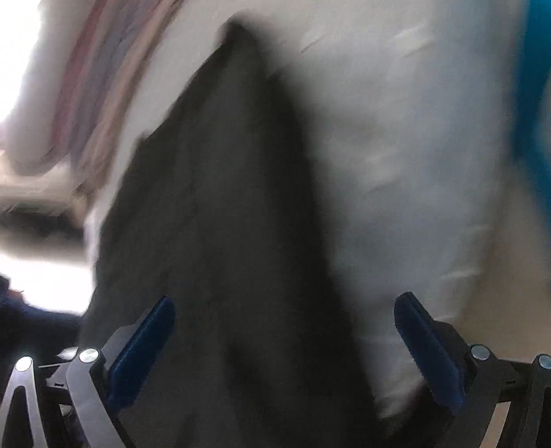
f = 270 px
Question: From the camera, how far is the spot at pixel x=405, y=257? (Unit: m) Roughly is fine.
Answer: 0.11 m

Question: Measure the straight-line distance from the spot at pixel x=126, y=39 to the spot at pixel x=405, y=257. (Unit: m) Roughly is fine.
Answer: 0.74 m

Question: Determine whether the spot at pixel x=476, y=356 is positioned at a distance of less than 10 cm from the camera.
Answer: yes

